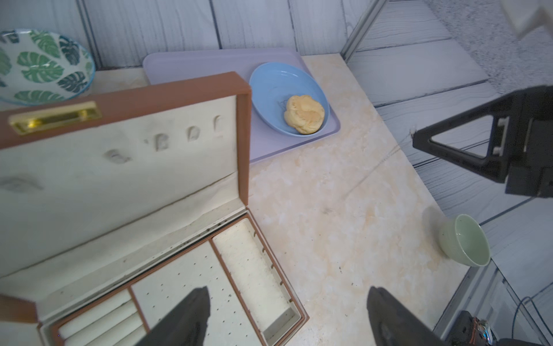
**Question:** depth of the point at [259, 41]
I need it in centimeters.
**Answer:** 49 centimeters

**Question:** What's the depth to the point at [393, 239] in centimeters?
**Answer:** 44 centimeters

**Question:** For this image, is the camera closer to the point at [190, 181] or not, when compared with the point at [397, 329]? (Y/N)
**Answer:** N

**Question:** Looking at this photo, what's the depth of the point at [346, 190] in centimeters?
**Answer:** 45 centimeters

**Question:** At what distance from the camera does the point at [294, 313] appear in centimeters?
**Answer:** 26 centimeters

